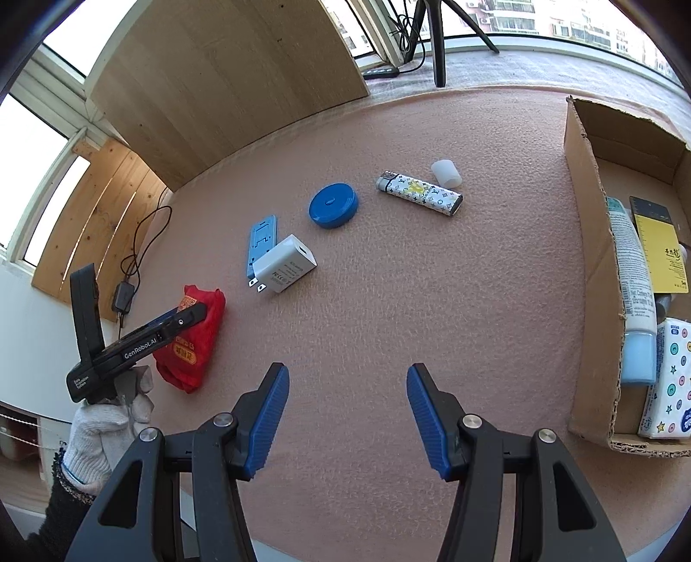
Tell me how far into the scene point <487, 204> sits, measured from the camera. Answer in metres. 0.189
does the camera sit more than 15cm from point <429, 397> Nope
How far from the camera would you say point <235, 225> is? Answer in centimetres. 33.6
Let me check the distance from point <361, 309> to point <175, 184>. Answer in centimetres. 63.7
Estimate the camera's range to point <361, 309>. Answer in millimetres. 210
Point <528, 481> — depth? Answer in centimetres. 4.8
